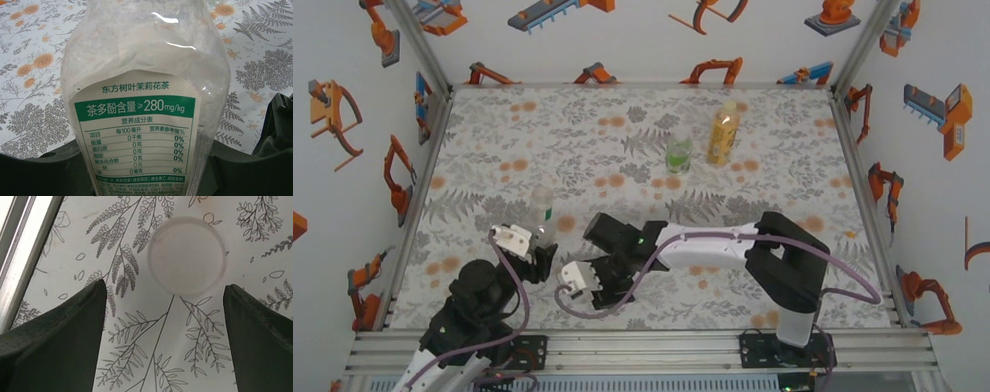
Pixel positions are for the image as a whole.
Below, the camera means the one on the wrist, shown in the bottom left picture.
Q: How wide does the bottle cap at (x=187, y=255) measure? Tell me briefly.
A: Looks like 0.043 meters.
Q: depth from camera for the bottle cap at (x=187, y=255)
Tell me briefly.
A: Looks like 0.170 meters.
